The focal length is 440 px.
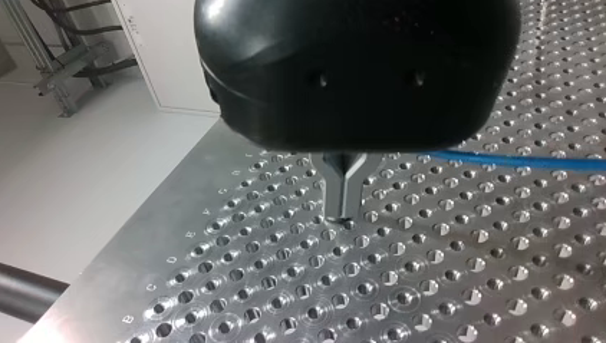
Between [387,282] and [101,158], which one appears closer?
[387,282]

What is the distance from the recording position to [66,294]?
0.246 meters

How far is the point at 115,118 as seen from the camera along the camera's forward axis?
1794mm

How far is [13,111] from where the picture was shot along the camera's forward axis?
6.466 feet

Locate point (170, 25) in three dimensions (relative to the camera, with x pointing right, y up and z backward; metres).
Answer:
(-0.449, 0.496, -1.499)

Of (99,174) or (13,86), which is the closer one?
(99,174)

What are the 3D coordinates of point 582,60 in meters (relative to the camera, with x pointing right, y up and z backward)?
(0.229, 0.091, -0.359)

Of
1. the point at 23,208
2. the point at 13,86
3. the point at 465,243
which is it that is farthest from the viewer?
the point at 13,86

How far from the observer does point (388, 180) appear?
0.928ft

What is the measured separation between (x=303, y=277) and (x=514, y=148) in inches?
6.55

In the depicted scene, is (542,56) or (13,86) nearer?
(542,56)

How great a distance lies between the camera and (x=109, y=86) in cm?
202.6

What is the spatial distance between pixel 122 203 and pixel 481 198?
4.327ft

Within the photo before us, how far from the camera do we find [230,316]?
0.723 feet

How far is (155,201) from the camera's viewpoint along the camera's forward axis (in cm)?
29.7

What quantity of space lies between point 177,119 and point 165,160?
0.833 ft

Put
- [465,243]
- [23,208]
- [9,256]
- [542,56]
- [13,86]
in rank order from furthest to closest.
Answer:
1. [13,86]
2. [23,208]
3. [9,256]
4. [542,56]
5. [465,243]

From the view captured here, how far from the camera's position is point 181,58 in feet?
5.167

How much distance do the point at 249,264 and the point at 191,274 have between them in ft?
0.107

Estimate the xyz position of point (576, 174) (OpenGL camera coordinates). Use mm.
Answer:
(165, -2, -263)

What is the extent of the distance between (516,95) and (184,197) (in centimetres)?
25.8

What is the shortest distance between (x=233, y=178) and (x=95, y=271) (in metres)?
0.103

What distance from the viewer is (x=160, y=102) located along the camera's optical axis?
1767mm
